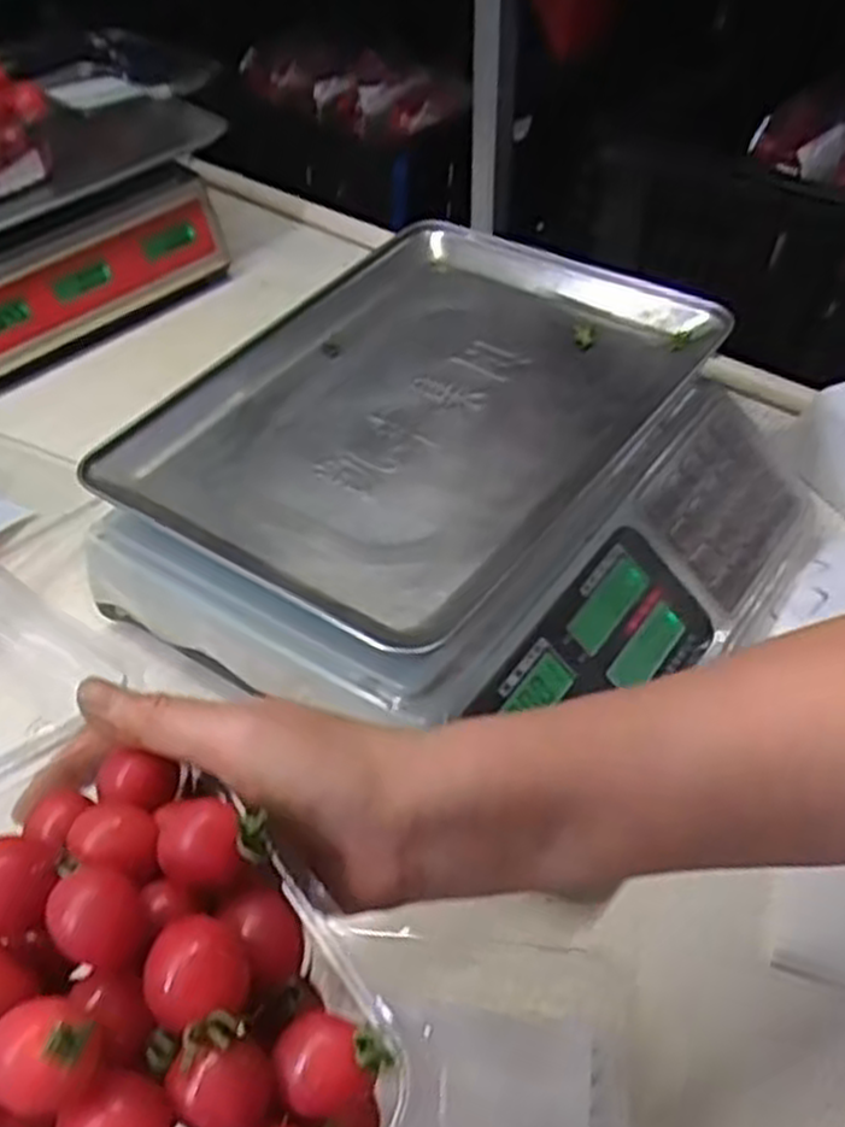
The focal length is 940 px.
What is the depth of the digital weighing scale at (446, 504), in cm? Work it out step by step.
Opposite edges: (79, 471), (789, 476)
Actual size ~ 41.5 cm
Size in the image = sqrt((789 - 79)**2 + (476 - 471)**2) = 710 px
Distance = focal length * actual size / size in the image = 940 * 41.5 / 710 = 54.9 cm
